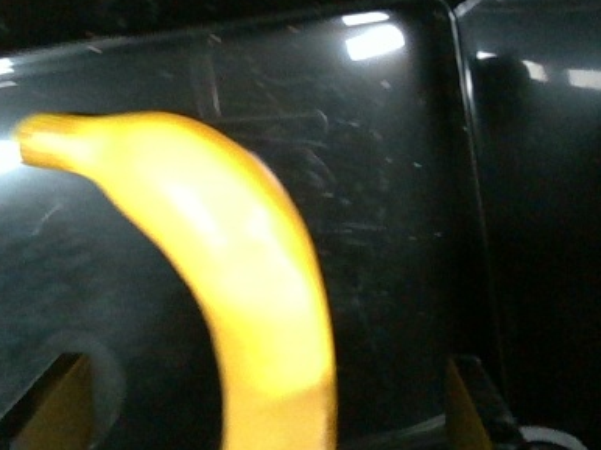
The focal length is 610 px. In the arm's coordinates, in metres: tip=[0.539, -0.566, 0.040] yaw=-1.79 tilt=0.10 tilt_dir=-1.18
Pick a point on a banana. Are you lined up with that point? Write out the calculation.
Banana: at (196, 192)
Going straight down, the gripper lands at: (269, 389)
Gap right in the image ≈ -0.016 m
Gap up in the image ≈ 0.056 m
Image right, in the arm's axes = (cos(yaw), sin(yaw)) = (cos(-1.79), sin(-1.79)) = (-0.217, -0.976)
Image up, in the arm's axes = (-sin(yaw), cos(yaw)) = (0.976, -0.217)
Move = gap right * image right + gap up * image up = -0.016 * (-0.217, -0.976) + 0.056 * (0.976, -0.217) = (0.058, 0.003) m
Target = tip + move = (0.539, -0.566) + (0.058, 0.003) = (0.597, -0.563) m
Distance to move = sqrt(0.058^2 + 0.003^2) = 0.058 m
Lined up (within 0.02 m)? 0.058 >= 0.02, so no
